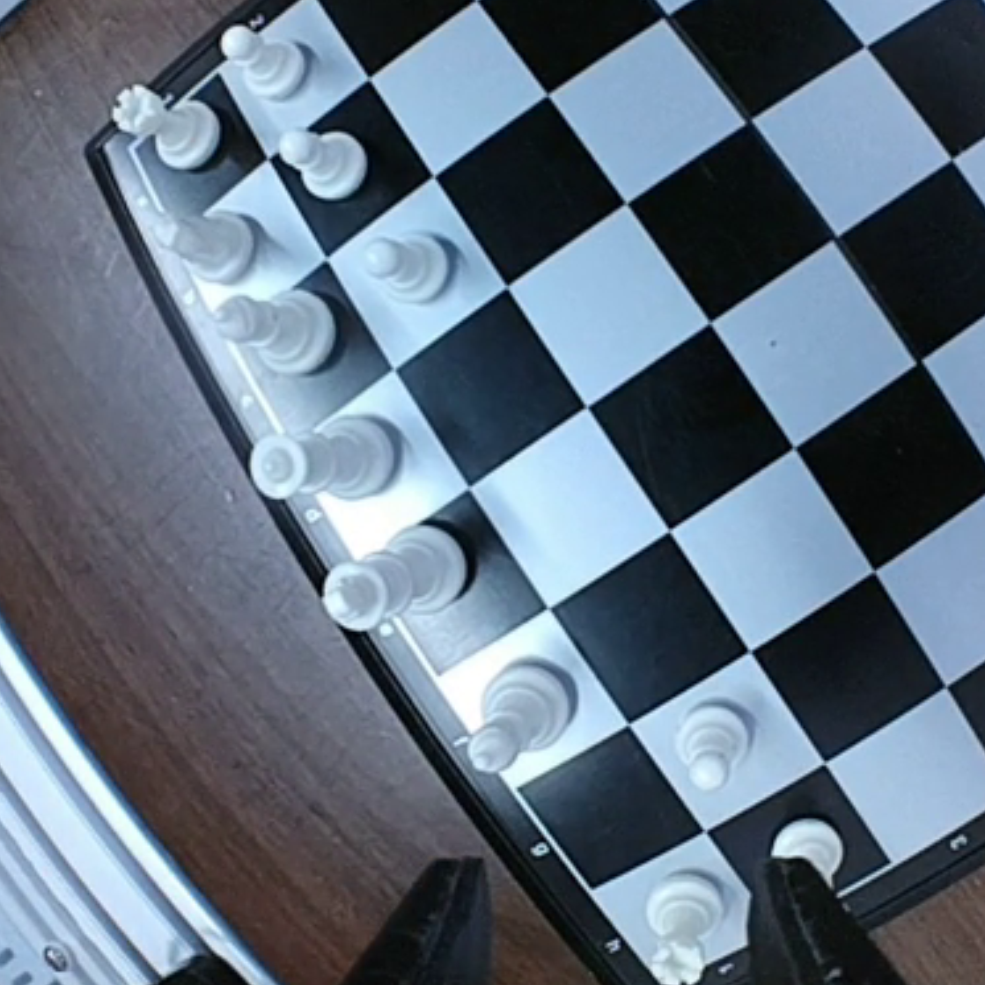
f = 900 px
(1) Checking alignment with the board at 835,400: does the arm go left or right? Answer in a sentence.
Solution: The lateral correction needed for the board at 835,400 is to the right.
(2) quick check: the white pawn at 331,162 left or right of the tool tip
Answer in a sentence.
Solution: The white pawn at 331,162 lies to the gripper's left.
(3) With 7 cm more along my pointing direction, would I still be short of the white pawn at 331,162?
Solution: Yes
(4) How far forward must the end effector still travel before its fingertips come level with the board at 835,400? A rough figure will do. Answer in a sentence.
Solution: Along the gripper's pointing direction, the board at 835,400 lies ahead of the fingertips by 4 in.
